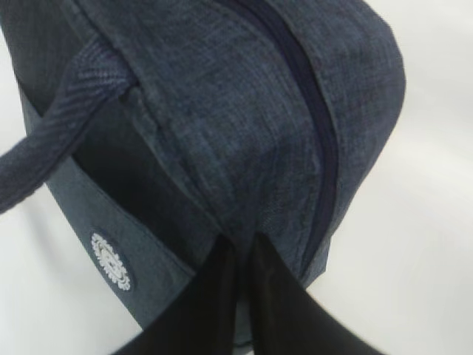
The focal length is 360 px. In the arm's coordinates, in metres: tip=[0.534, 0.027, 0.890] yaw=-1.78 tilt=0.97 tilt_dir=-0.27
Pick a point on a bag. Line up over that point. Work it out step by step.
Bag: pixel (188, 122)
Spot straight below the gripper: (217, 341)
Error right in the picture: about -0.021 m
Error up in the picture: about 0.025 m
Picture right, in the arm's axes = (cos(yaw), sin(yaw)) = (cos(-1.78), sin(-1.78)) = (-0.208, -0.978)
Picture up, in the arm's axes = (-sin(yaw), cos(yaw)) = (0.978, -0.208)
Move = error right * picture right + error up * picture up = -0.021 * (-0.208, -0.978) + 0.025 * (0.978, -0.208) = (0.029, 0.015) m
New position = tip + move = (0.534, 0.027) + (0.029, 0.015) = (0.563, 0.042) m
Distance to move = sqrt(0.029^2 + 0.015^2) = 0.033 m
Lined up to begin with (within 0.02 m)? 0.033 >= 0.02, so no
